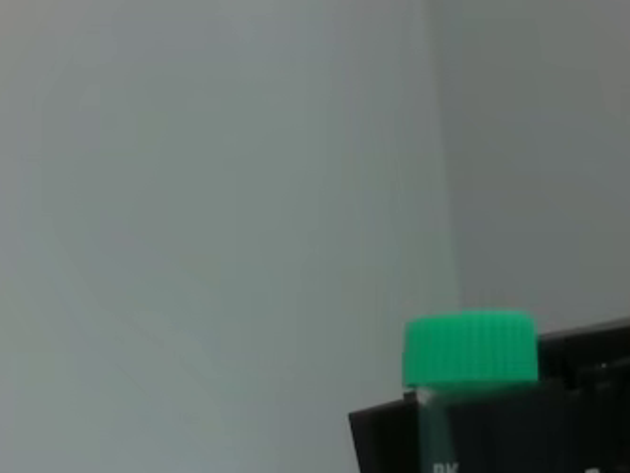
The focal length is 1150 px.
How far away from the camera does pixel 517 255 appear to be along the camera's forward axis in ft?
4.280

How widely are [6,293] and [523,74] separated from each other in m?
0.762

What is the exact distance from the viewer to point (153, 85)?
2.765ft

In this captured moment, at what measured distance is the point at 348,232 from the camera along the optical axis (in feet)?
3.701

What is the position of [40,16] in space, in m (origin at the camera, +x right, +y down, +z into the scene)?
(-0.174, -0.140, 0.730)

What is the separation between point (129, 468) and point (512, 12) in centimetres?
73.3

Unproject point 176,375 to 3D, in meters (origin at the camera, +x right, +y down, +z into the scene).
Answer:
(-0.101, 0.102, 0.830)

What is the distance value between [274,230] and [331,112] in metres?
0.176

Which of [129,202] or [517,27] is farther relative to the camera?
[517,27]

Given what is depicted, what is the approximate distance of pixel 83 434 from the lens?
72.3cm

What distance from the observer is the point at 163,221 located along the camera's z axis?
83.5cm

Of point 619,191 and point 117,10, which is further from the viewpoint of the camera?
point 619,191

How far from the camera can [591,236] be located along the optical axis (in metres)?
1.261

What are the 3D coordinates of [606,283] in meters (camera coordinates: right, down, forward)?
(0.306, 0.052, 1.253)

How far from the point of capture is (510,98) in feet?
4.241

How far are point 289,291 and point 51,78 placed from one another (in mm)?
344

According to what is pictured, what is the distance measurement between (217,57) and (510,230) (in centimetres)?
49.5

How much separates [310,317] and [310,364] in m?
0.043

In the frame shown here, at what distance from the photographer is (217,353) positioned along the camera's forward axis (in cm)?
88.7

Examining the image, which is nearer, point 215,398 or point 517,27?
point 215,398

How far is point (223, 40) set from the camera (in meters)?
0.944
